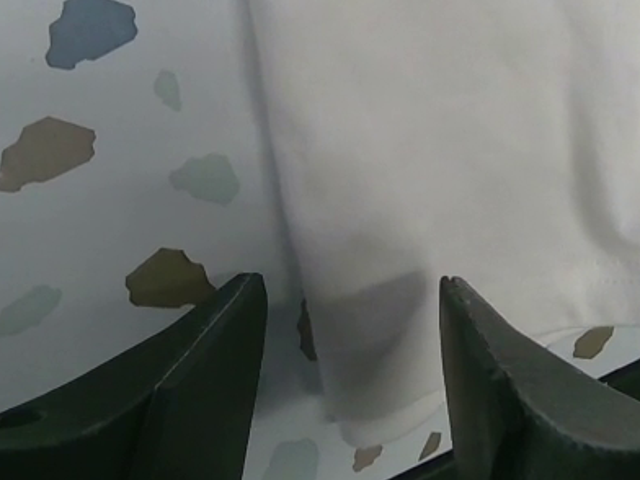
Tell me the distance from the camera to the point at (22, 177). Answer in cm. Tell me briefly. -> 13.2 cm, roughly.
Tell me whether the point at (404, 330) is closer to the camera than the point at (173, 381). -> no
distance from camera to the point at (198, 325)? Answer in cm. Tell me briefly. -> It's roughly 11.3 cm from the lens.
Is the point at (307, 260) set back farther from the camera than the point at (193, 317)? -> yes
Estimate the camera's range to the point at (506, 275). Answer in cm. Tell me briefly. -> It's 17.9 cm away.
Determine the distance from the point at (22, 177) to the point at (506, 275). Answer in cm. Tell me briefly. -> approx 12.4 cm
